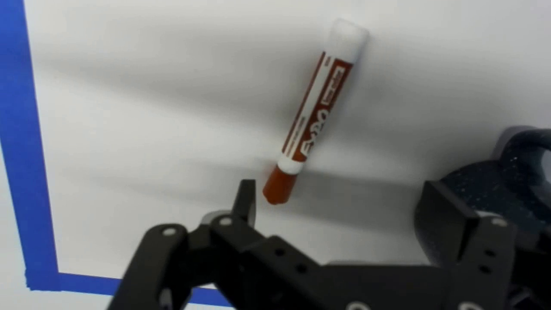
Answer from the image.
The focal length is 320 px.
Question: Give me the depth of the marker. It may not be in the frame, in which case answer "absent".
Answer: The distance between the lens and the marker is 7.0 inches.

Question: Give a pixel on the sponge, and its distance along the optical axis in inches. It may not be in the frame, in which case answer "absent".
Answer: absent

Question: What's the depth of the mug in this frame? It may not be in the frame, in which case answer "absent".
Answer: The mug lies at roughly 8.2 inches from the camera.

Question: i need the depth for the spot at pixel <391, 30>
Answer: The spot at pixel <391, 30> sits 6.8 inches from the camera.

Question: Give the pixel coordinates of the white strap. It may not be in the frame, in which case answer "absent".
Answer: absent

